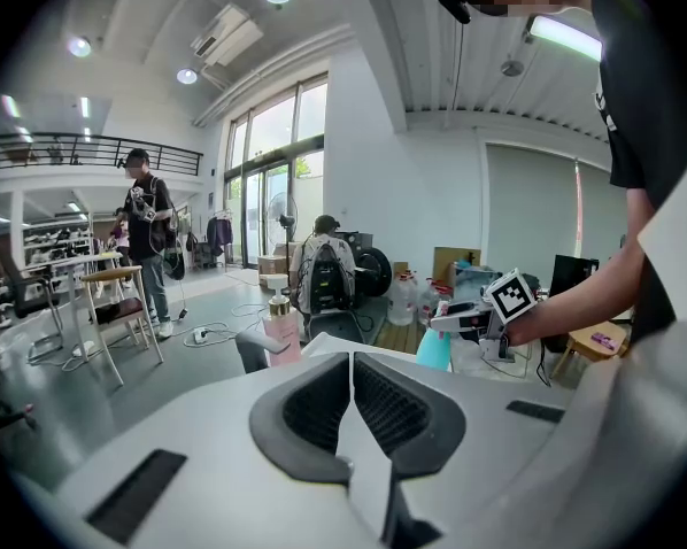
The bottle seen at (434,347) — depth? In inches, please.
That's 13.7 in.
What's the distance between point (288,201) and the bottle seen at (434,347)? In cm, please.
Roughly 382.0 cm.
